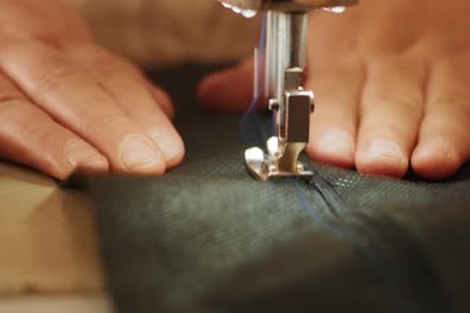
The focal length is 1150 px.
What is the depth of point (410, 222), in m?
0.283
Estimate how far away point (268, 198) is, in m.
0.307
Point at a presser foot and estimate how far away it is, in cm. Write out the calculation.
Location: (273, 164)
Opposite edges: (245, 155), (313, 174)
Apparent size = √((313 − 245)² + (174 − 155)²) = 71 px
True size ≈ 2.1 cm
Depth = focal length × true size ÷ apparent size = 1150 × 2.1 ÷ 71 = 34.0 cm
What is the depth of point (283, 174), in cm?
32.8
